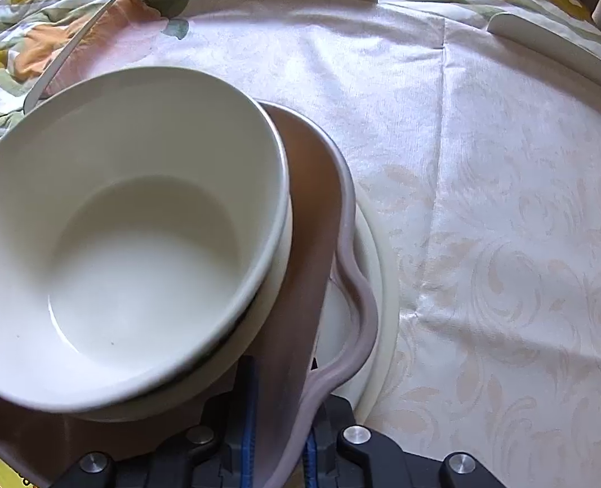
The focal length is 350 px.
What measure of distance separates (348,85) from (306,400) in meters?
0.21

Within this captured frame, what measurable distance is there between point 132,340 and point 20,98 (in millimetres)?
827

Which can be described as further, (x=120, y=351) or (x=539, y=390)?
(x=539, y=390)

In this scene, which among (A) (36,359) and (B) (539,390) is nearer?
(A) (36,359)

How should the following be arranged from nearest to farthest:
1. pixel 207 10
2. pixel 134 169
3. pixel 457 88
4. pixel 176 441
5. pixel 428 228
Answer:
pixel 176 441, pixel 134 169, pixel 428 228, pixel 457 88, pixel 207 10

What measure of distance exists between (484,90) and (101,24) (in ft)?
1.16

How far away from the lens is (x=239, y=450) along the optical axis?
70 millimetres

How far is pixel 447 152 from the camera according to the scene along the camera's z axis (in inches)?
7.70

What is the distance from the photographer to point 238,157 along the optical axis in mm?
113

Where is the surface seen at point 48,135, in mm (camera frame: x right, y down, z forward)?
(-95, -45, 103)

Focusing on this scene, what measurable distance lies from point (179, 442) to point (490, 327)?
6.13 inches

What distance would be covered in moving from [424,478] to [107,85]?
0.16 metres

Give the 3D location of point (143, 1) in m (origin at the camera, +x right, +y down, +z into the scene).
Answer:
(-0.164, -0.275, 0.283)

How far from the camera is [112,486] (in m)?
0.06

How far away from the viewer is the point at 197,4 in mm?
275

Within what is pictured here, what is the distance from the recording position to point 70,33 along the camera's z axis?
0.62 metres

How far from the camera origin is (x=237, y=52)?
242 mm

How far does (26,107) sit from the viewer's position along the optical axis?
213 millimetres

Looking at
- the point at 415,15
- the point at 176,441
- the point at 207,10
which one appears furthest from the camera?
the point at 207,10

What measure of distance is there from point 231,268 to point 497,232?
15.0cm

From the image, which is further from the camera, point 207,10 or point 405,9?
point 207,10

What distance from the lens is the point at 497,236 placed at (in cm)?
17.4

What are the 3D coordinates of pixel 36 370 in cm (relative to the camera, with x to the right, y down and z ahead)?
(-8.2, 3.7, 7.9)
